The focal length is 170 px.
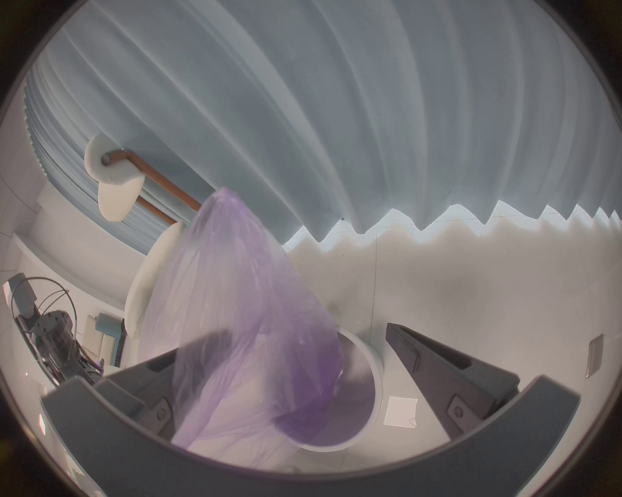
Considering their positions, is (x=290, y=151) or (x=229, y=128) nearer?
(x=229, y=128)

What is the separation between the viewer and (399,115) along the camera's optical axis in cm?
24.2

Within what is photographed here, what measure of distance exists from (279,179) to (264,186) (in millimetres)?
161

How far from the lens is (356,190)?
42.1cm

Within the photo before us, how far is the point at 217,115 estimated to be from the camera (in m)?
0.270

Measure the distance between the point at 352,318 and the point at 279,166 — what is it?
18.92 inches

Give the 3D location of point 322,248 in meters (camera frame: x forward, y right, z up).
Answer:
(0.673, 0.049, 0.007)

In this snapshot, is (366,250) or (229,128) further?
(366,250)

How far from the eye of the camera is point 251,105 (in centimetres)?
29.4

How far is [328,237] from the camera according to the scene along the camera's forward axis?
2.239ft

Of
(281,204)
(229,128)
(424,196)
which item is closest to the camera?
(229,128)

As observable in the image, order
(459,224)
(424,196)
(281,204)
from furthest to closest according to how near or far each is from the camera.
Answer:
(281,204), (459,224), (424,196)

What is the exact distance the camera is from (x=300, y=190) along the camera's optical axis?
0.485m

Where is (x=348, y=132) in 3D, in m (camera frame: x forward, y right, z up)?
(0.316, 0.085, 0.257)

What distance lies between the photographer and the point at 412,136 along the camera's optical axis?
255mm

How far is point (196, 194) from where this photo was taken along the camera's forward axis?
1.880 ft

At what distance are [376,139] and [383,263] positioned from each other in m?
0.361

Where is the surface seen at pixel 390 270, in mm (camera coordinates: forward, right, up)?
(486, 250, -66)

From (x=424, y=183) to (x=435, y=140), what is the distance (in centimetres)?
10.7

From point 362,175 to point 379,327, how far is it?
1.369ft

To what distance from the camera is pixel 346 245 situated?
0.618m

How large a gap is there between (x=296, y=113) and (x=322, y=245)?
48.9cm
